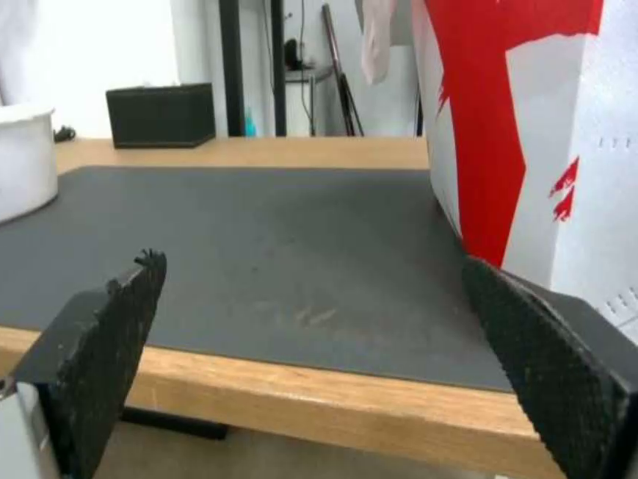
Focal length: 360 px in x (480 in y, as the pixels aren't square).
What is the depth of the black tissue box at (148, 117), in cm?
79.3
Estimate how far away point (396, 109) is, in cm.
279.1
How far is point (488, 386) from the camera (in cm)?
20.9
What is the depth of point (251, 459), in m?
1.16
